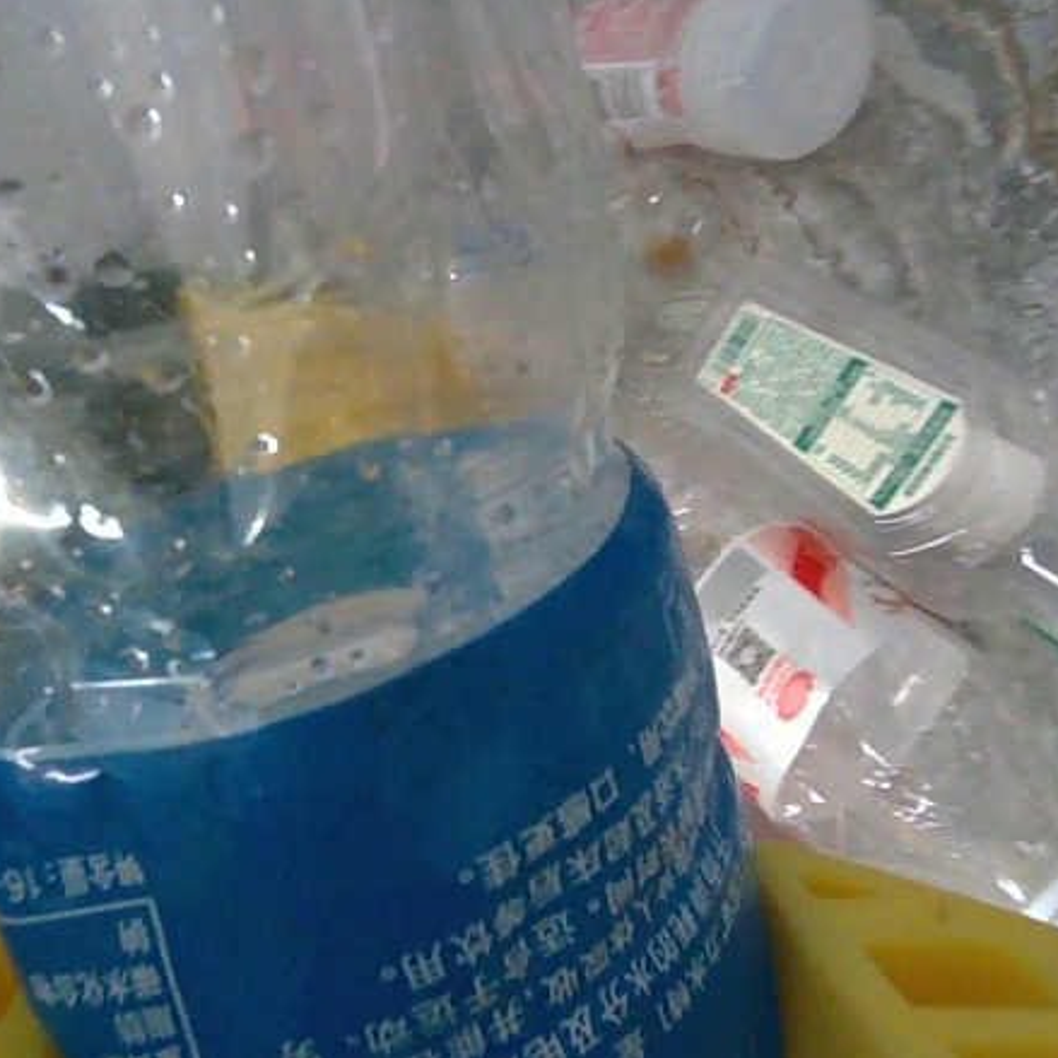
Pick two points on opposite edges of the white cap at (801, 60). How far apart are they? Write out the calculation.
True size ≈ 5.9 cm
Opposite edges: (683, 60), (873, 60)
Size in the image = 873 − 683 = 190 px
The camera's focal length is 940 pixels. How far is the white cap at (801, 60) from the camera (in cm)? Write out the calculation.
Distance from the camera = focal length × true size / size in the image = 940 × 5.9 / 190 = 29.2 cm
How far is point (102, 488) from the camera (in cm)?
6.2
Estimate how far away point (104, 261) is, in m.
0.063
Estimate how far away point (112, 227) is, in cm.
6.3
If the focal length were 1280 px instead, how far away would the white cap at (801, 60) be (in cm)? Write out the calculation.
Distance from the camera = focal length × true size / size in the image = 1280 × 5.9 / 190 = 39.7 cm
